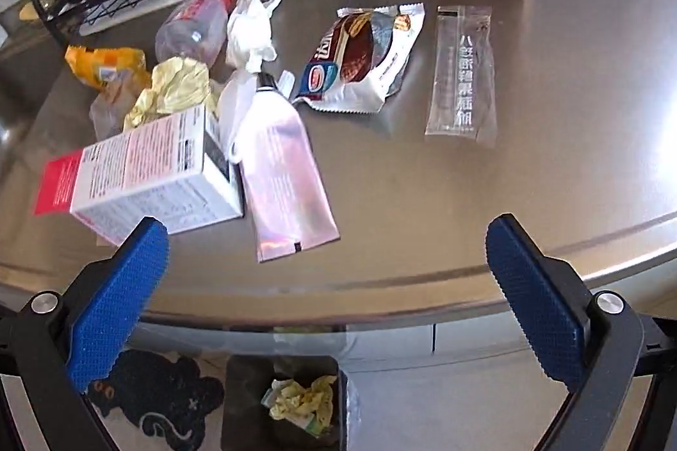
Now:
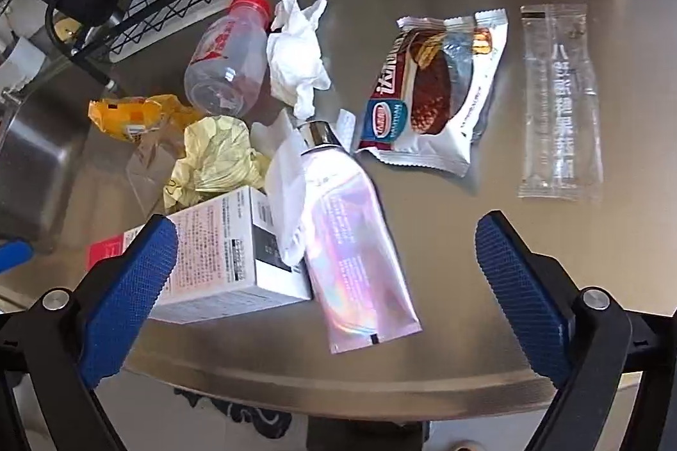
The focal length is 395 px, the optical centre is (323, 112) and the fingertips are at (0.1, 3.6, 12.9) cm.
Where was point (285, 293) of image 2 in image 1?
[224, 198]
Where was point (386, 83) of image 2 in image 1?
[323, 51]
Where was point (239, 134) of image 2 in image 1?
[200, 71]
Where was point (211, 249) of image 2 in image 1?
[165, 149]
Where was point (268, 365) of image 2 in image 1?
[199, 277]
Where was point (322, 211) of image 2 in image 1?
[261, 139]
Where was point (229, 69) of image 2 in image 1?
[196, 32]
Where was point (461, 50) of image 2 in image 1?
[384, 26]
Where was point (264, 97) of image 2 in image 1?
[219, 62]
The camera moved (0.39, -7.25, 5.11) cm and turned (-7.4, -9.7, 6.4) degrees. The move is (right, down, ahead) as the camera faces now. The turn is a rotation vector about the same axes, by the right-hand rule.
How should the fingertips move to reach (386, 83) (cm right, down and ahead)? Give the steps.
Same point in image 1: (323, 51)
Lens distortion: small
Corrected for the turn = (323, 51) rotated by (7.4, 9.7, -6.4) degrees = (381, -7)
Parallax in y = -7 − 83 = -90 px
Pixels from centre = -7 − 112 = -119 px
Depth = (focal length × move down − pixels from centre × move ahead) / parallax = (395 × (-7.25) − (-119) × 5.11) / (-90) = (-2863.75 − (-608.09)) / (-90) = -2255.66 / (-90) = 25.1 cm
Right of the camera = (x − centre x) × depth / focal length = (386 − 323) × 25.1 / 395 = 4.0 cm
Down from the camera = (y − centre y) × depth / focal length = (83 − 112) × 25.1 / 395 = -1.8 cm
Offset = (right, down, depth) − fingertips = (4.0, -1.8, 25.1) − (0.1, 3.6, 12.9) = (3.9, -5.4, 12.2) cm
Between the fingers? no
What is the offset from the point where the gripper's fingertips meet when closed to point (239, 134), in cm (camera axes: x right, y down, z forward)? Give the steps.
Same point in image 1: (200, 71)
Lens distortion: small
Corrected for the turn = (200, 71) rotated by (7.4, 9.7, -6.4) degrees = (262, 31)
Parallax in y = 31 − 134 = -103 px
Pixels from centre = 31 − 112 = -81 px
Depth = (focal length × move down − pixels from centre × move ahead) / parallax = (395 × (-7.25) − (-81) × 5.11) / (-103) = (-2863.75 − (-413.91)) / (-103) = -2449.84 / (-103) = 23.8 cm
Right of the camera ≈ -5.2 cm
Down from the camera ≈ 1.4 cm
Offset = (right, down, depth) − fingertips = (-5.2, 1.4, 23.8) − (0.1, 3.6, 12.9) = (-5.3, -2.2, 10.9) cm
Between the fingers? no
